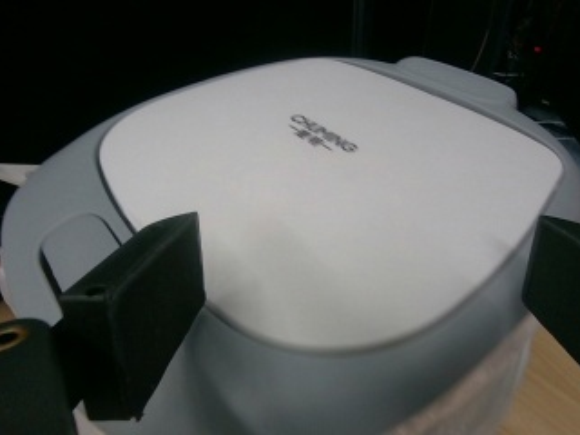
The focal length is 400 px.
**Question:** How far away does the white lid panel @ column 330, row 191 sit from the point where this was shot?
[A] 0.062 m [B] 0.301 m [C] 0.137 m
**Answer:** [C] 0.137 m

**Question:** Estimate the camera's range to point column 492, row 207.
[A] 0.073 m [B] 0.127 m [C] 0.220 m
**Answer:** [B] 0.127 m

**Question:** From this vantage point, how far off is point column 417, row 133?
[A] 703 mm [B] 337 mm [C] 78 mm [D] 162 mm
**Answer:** [D] 162 mm

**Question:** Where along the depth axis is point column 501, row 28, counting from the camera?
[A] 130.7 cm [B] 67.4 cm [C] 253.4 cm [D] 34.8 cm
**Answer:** [A] 130.7 cm

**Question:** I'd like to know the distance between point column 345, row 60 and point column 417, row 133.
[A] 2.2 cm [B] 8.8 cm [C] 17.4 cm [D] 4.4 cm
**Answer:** [B] 8.8 cm

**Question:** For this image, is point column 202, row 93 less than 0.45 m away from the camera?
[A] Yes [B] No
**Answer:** [A] Yes

